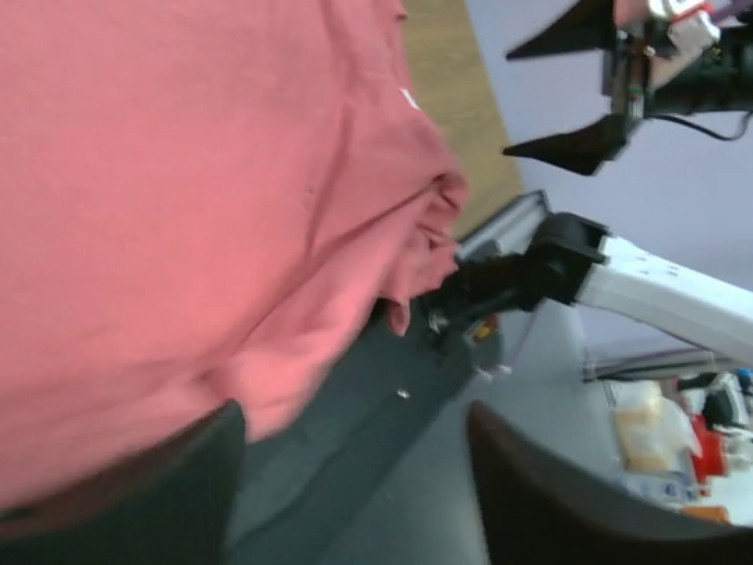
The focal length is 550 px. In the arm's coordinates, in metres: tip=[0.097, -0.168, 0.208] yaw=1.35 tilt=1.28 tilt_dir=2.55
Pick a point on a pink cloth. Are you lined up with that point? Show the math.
Pink cloth: at (183, 186)
Where the gripper would land if lowered vertically: (60, 432)
Error right in the picture ~ 0.053 m
Error up in the picture ~ 0.156 m
Picture right, in the arm's axes = (cos(yaw), sin(yaw)) = (cos(1.35), sin(1.35)) = (0.219, 0.976)
Picture up, in the arm's axes = (-sin(yaw), cos(yaw)) = (-0.976, 0.219)
Move = error right * picture right + error up * picture up = 0.053 * (0.219, 0.976) + 0.156 * (-0.976, 0.219) = (-0.141, 0.086) m
New position = tip + move = (0.097, -0.168) + (-0.141, 0.086) = (-0.044, -0.082) m
Distance to move = sqrt((-0.141)**2 + 0.086**2) = 0.165 m
Lined up (within 0.02 m)? 0.165 >= 0.02, so no
